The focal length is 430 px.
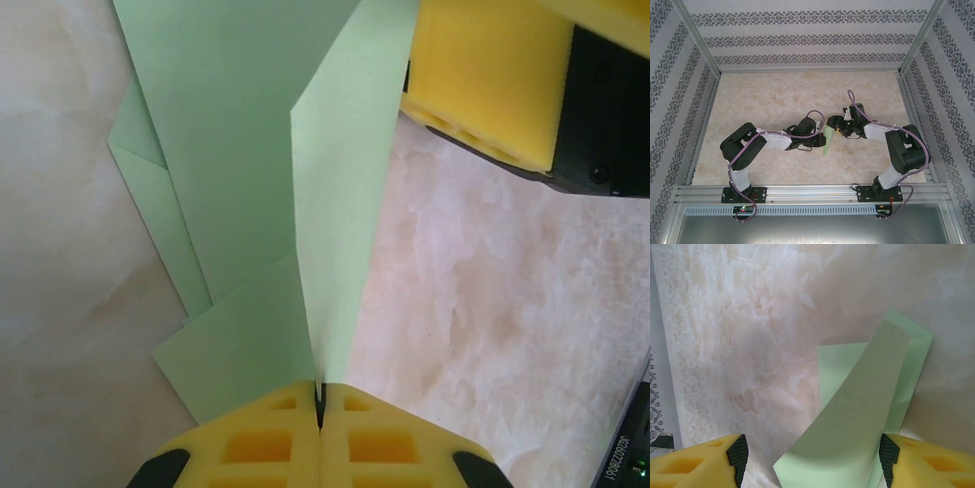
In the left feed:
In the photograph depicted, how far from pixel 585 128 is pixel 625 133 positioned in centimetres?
1.1

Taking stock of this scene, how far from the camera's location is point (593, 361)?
279 mm

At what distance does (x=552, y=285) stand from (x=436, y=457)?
20.7cm

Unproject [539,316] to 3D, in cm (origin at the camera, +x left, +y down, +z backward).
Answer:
(-11.3, 3.9, -22.4)

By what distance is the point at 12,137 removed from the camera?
0.075 metres

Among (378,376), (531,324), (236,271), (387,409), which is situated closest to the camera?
(387,409)

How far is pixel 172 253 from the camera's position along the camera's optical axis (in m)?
0.094

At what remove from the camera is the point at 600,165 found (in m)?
0.115

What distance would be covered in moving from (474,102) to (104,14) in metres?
0.088

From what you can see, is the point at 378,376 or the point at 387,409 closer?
the point at 387,409

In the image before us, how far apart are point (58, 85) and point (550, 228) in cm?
23.6

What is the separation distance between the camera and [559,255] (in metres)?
0.243

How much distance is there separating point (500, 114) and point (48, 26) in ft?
0.339

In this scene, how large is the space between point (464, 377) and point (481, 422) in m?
0.026

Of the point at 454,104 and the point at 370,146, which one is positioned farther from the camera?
the point at 454,104

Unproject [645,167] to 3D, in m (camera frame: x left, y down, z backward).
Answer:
(-0.081, -0.019, -0.108)

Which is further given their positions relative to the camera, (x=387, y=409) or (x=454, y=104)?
(x=454, y=104)

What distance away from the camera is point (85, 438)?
3.20 inches

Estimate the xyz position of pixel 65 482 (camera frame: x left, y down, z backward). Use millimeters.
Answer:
(50, 46, -79)

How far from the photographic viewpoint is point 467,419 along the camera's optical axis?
0.174 metres

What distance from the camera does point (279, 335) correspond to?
0.103 meters

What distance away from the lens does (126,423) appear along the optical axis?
0.086 meters

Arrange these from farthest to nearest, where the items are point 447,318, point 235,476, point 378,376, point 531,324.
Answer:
point 531,324 → point 447,318 → point 378,376 → point 235,476
